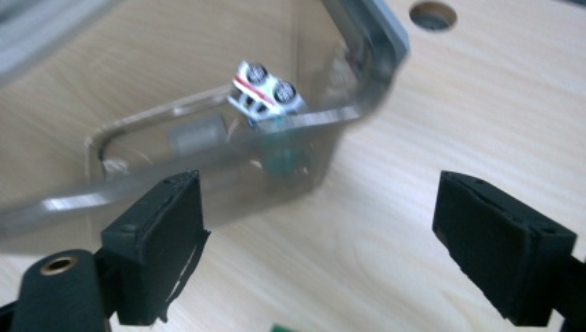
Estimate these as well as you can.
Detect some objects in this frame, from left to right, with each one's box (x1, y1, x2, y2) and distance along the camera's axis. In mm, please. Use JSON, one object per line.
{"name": "clear plastic container", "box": [0, 0, 408, 238], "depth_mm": 291}
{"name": "white toy car", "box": [228, 61, 307, 122], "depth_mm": 232}

